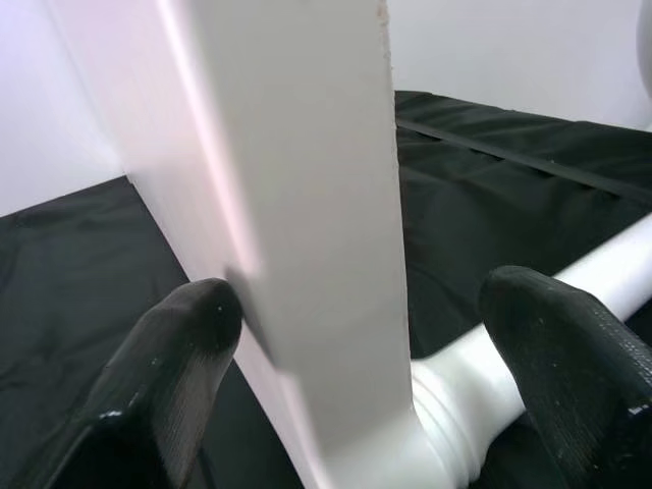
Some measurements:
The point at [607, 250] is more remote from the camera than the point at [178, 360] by 5.7 inches.
